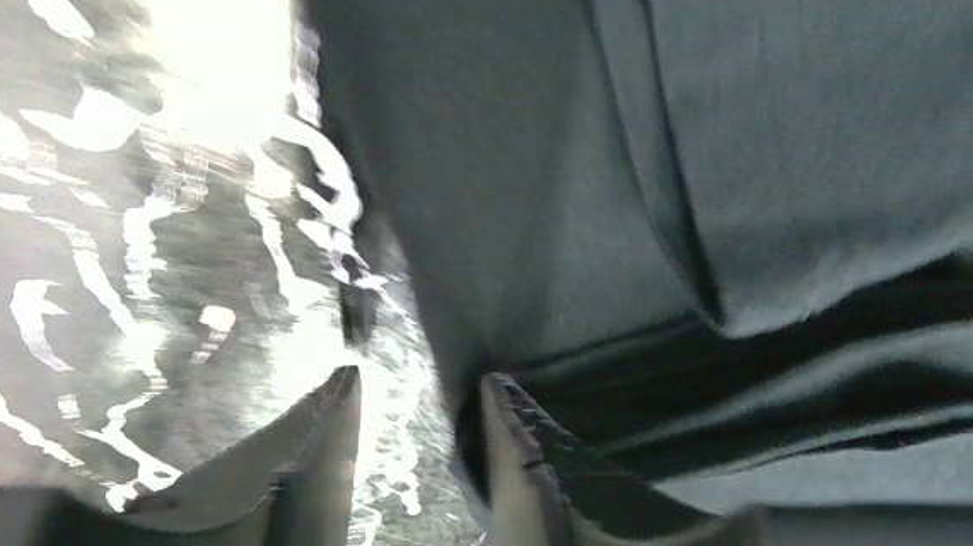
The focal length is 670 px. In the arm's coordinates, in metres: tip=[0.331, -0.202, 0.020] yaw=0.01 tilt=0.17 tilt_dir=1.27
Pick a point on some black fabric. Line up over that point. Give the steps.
Black fabric: pixel (656, 125)
Going straight down, the gripper lands at: (419, 356)
Error right in the image: about 0.041 m
Error up in the image: about 0.062 m
Image right, in the arm's axes = (cos(yaw), sin(yaw)) = (cos(0.01), sin(0.01)) = (1.000, 0.010)
Image up, in the arm's axes = (-sin(yaw), cos(yaw)) = (-0.010, 1.000)
Move = error right * image right + error up * image up = 0.041 * (1.000, 0.010) + 0.062 * (-0.010, 1.000) = (0.040, 0.062) m
Target = tip + move = (0.331, -0.202) + (0.040, 0.062) = (0.371, -0.140) m
Length of the move = sqrt(0.040^2 + 0.062^2) = 0.074 m
Already lined up (within 0.02 m)? 0.074 >= 0.02, so no
